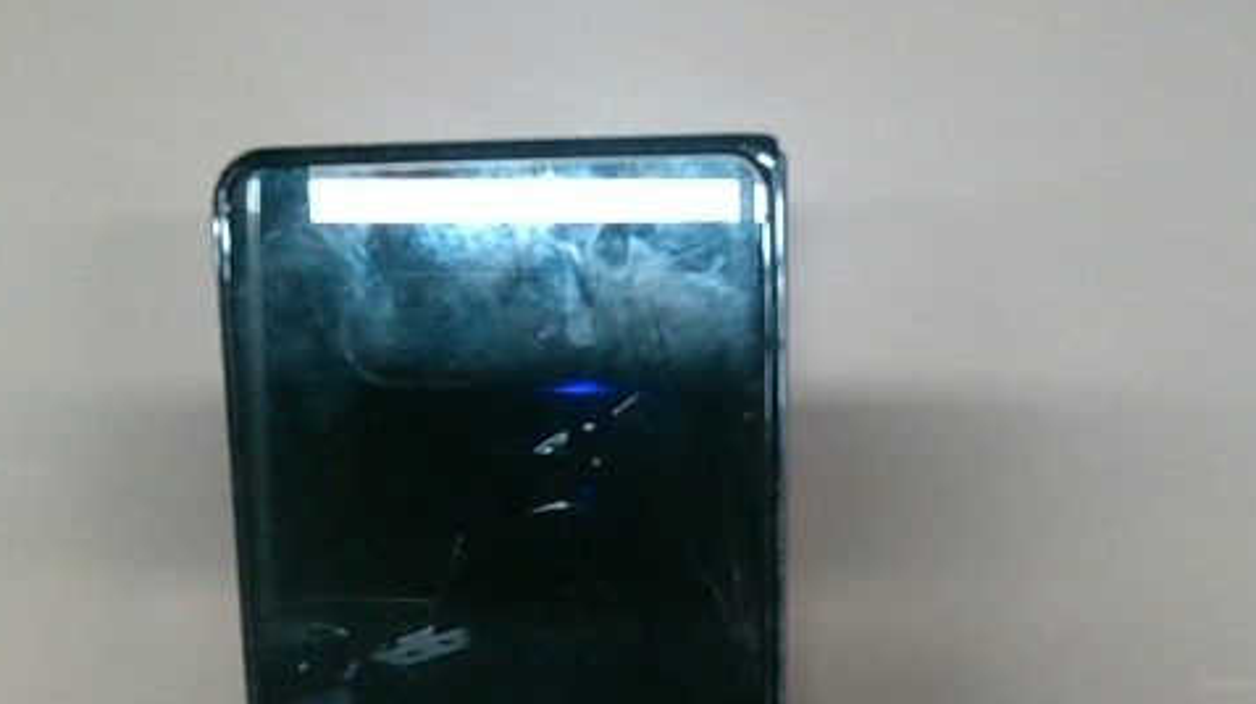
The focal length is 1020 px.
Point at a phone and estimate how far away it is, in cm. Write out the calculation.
Pixel: (505, 350)
Edges: (243, 609), (779, 609)
Span in the image = 779 - 243 = 536 px
Real span ≈ 7.0 cm
Distance from the camera = focal length · real span / span in the image = 1020 · 7.0 / 536 = 13.3 cm
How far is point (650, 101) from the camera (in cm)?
15.6
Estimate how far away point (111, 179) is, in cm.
16.0
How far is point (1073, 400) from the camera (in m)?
0.159
